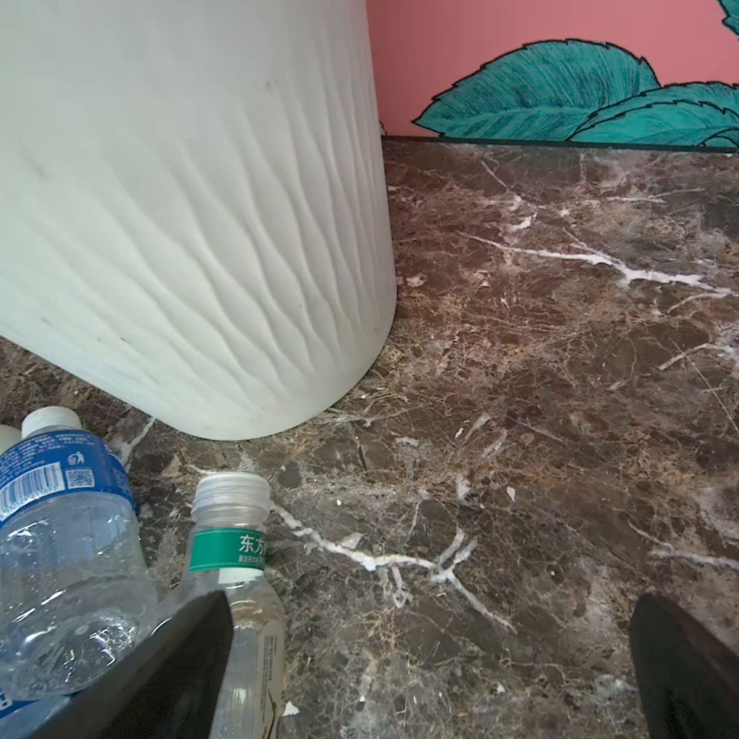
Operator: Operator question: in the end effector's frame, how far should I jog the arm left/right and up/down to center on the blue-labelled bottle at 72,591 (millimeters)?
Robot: Move 159 millimeters to the left and 76 millimeters down.
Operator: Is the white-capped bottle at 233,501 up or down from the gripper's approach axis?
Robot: In the gripper's frame, the vertical direction toward the white-capped bottle at 233,501 is down.
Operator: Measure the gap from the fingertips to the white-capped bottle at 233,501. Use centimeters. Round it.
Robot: It's 17 centimeters.
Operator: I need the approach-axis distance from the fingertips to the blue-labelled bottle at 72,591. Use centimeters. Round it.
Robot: That'd be 7 centimeters.
